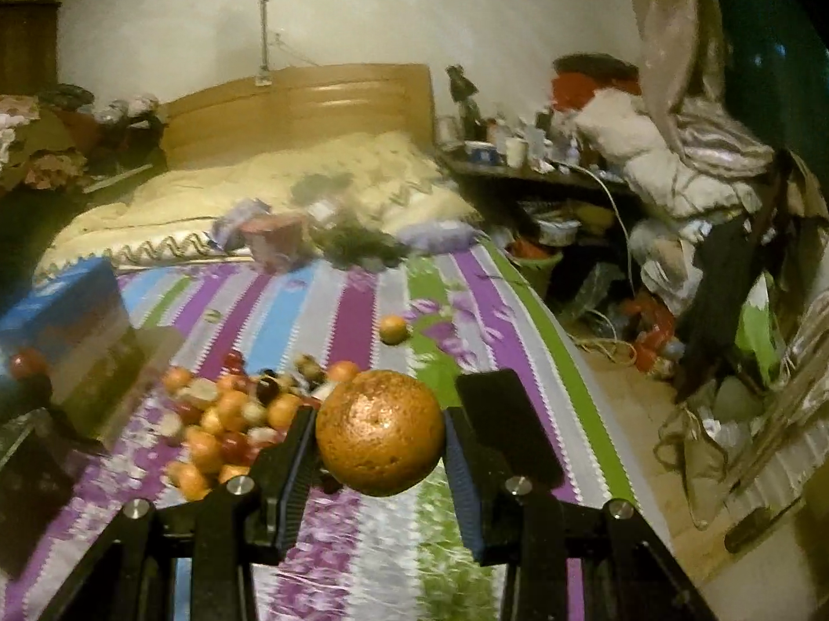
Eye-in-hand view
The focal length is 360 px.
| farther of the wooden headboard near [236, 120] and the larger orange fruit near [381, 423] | the wooden headboard |
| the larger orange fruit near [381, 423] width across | 3.9cm |
